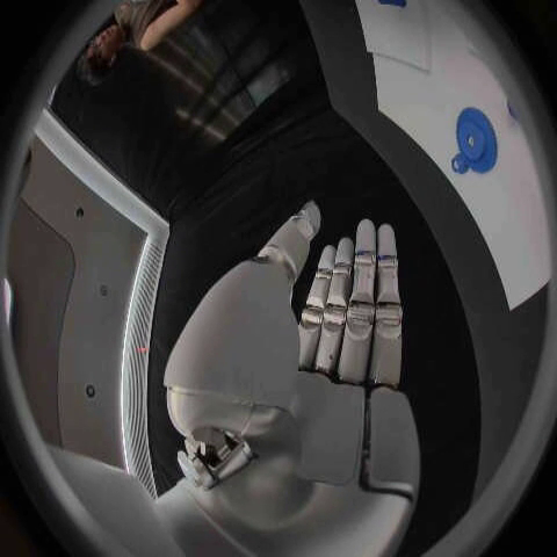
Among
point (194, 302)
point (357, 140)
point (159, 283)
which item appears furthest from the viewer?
point (159, 283)

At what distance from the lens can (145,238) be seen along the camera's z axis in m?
1.273

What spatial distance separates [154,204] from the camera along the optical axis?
135.8cm

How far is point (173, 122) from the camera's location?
2.730 ft

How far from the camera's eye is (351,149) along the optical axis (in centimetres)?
72.5

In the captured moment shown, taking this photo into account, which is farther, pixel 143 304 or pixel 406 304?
pixel 143 304

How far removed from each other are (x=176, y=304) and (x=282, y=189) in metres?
1.042

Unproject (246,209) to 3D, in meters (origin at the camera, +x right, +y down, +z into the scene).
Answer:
(-0.219, -0.360, 0.961)

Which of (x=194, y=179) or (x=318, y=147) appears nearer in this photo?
(x=318, y=147)

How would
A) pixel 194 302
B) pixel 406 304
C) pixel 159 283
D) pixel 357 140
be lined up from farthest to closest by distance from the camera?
pixel 159 283
pixel 194 302
pixel 357 140
pixel 406 304

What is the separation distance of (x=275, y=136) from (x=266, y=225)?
0.680 m

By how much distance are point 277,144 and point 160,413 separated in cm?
200.4

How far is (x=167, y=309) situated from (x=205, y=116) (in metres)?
1.302

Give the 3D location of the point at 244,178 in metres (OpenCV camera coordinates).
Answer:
(-0.271, -0.605, 1.067)

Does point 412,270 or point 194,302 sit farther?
point 194,302

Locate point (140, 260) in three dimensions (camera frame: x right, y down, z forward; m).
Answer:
(-1.407, -0.154, 1.218)

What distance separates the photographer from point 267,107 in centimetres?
92.1

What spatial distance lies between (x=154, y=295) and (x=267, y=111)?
66.77 inches

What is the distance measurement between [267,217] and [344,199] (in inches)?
16.49

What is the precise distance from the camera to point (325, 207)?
0.712 meters

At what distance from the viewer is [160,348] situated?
3.583 ft

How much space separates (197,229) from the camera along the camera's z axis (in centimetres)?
119.3

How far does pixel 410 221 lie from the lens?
1.696 feet
